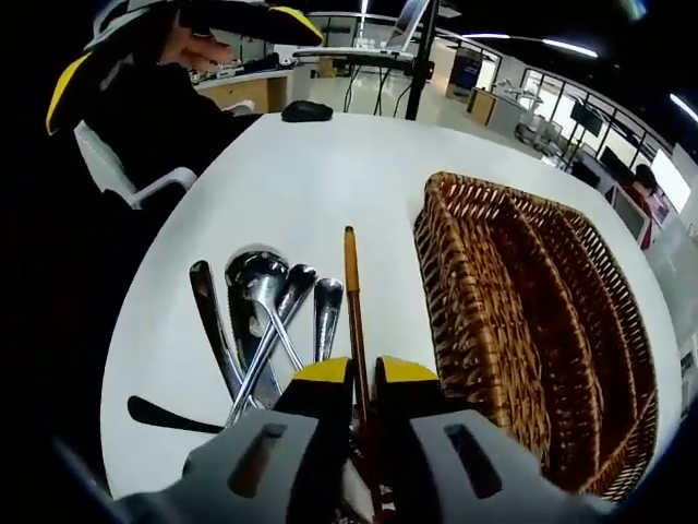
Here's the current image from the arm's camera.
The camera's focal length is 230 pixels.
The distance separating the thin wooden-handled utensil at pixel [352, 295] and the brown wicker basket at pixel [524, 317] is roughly 13.5 centimetres.
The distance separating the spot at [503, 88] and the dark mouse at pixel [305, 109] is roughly 554.4 centimetres.
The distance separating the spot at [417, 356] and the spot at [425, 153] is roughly 29.5 centimetres.
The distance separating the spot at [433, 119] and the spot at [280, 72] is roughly 273.7 centimetres.
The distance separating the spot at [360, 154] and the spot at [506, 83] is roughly 571.4 centimetres.
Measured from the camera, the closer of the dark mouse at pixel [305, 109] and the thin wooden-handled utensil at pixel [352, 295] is the thin wooden-handled utensil.
